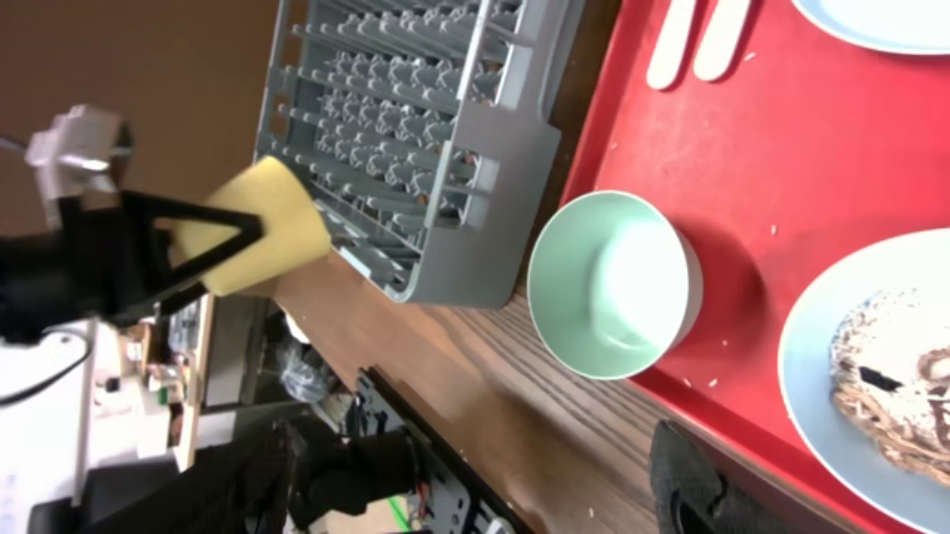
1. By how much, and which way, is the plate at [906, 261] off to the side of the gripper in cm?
Right by 19 centimeters
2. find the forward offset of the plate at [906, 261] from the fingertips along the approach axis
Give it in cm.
About 12 centimeters
